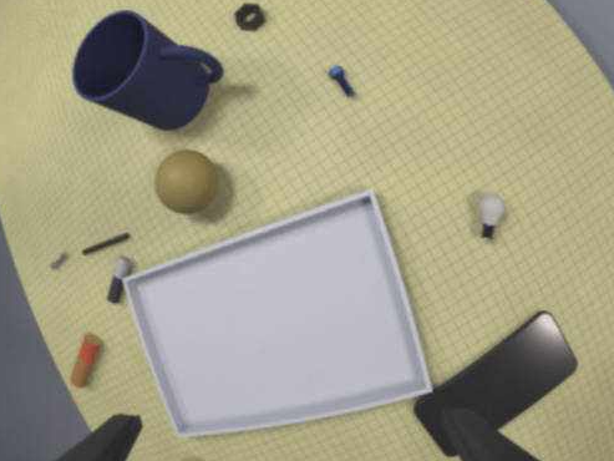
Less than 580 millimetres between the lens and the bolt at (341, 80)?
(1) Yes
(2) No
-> (1) Yes
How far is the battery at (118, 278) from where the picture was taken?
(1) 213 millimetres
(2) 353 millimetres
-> (2) 353 millimetres
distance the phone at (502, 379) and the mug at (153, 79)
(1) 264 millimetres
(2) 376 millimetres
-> (2) 376 millimetres
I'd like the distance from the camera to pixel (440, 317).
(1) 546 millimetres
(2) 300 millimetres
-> (2) 300 millimetres
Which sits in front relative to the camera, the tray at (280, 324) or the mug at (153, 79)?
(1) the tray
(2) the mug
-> (2) the mug
